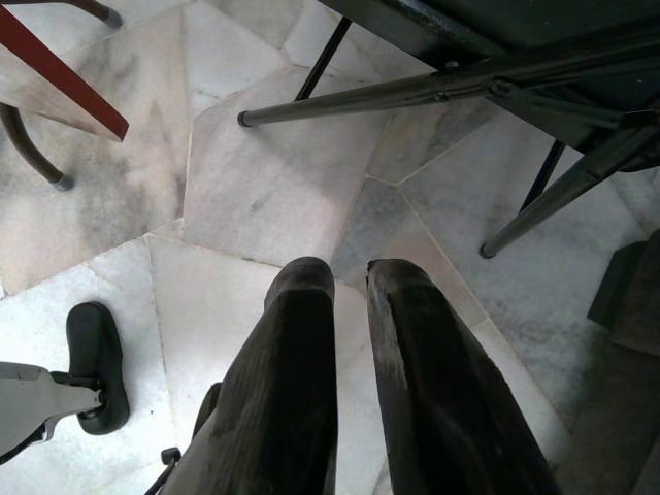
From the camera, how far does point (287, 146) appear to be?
0.67 meters

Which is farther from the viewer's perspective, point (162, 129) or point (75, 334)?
point (162, 129)

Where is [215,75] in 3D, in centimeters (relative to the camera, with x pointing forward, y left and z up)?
(67.7, 18.1, 27.1)

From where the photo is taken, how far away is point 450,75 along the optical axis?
1.007ft

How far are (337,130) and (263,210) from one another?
17.7 centimetres

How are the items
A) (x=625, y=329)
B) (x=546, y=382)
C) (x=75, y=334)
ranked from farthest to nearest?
(x=546, y=382), (x=75, y=334), (x=625, y=329)

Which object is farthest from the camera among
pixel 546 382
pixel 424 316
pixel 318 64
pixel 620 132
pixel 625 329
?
pixel 546 382

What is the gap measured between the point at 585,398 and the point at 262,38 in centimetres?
78.2

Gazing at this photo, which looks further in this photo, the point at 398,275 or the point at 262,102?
the point at 262,102

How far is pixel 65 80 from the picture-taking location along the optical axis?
12.27 inches

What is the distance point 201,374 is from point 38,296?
0.918 feet

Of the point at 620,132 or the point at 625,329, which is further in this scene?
the point at 625,329

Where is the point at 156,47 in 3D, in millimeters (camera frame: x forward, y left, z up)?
(678, 276, 317)

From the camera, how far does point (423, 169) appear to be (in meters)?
0.68

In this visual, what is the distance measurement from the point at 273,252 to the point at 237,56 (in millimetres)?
324

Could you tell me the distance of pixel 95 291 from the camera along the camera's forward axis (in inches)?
25.58

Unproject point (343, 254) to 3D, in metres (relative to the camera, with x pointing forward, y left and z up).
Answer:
(0.666, -0.027, -0.018)

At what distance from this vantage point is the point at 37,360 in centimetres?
64.2

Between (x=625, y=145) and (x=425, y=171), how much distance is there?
0.40m

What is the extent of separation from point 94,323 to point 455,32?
23.69 inches

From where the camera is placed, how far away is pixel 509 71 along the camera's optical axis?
26.5cm

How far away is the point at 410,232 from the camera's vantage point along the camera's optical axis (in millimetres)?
671

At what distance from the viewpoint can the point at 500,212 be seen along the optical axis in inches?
26.60
